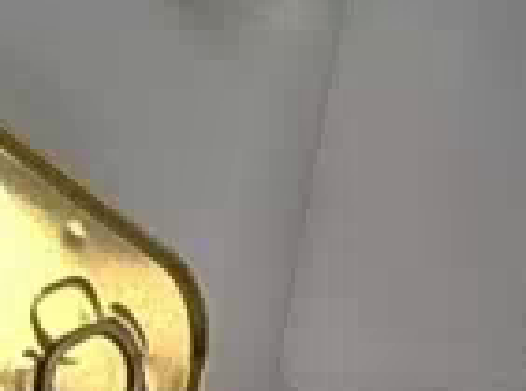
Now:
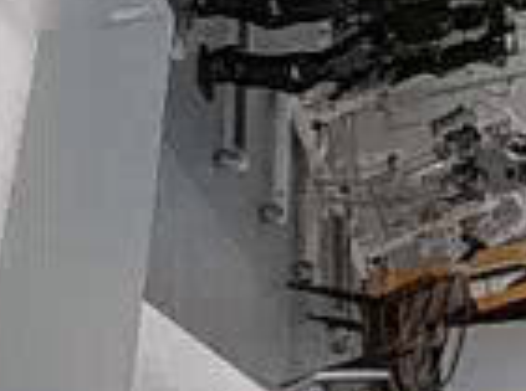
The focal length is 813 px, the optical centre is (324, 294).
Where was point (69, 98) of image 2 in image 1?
out of view
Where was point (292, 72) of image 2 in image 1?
out of view
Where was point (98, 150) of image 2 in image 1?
out of view
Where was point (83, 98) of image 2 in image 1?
out of view
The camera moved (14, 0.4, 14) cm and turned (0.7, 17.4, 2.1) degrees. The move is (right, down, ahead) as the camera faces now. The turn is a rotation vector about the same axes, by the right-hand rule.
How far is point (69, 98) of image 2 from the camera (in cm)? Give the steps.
In image 1: out of view, so can't triangulate
Depth ≈ 45.8 cm
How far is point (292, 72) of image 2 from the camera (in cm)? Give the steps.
In image 1: out of view, so can't triangulate
Depth ≈ 304.0 cm
